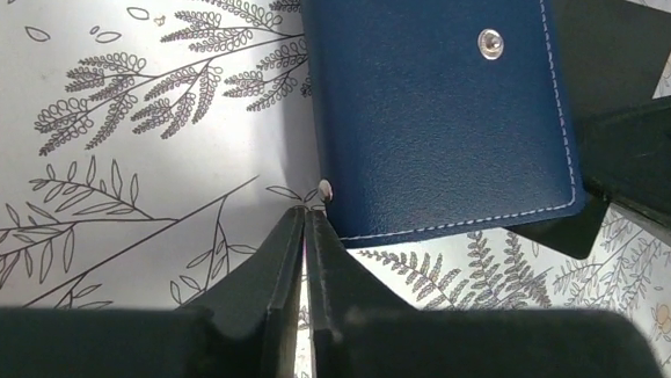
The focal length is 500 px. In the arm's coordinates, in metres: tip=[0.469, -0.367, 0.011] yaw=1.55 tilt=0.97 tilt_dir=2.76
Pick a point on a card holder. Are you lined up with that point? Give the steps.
Card holder: pixel (432, 59)
Spot straight below the gripper: (298, 217)
Error right in the image: about 0.027 m
Error up in the image: about 0.046 m
Image right, in the arm's axes = (cos(yaw), sin(yaw)) = (cos(1.55), sin(1.55)) = (0.021, 1.000)
Image up, in the arm's axes = (-sin(yaw), cos(yaw)) = (-1.000, 0.021)
Move = error right * image right + error up * image up = 0.027 * (0.021, 1.000) + 0.046 * (-1.000, 0.021) = (-0.045, 0.028) m
New position = tip + move = (0.469, -0.367) + (-0.045, 0.028) = (0.424, -0.339) m
Length of the move = sqrt((-0.045)^2 + 0.028^2) = 0.053 m
Lined up (within 0.02 m)? 0.053 >= 0.02, so no
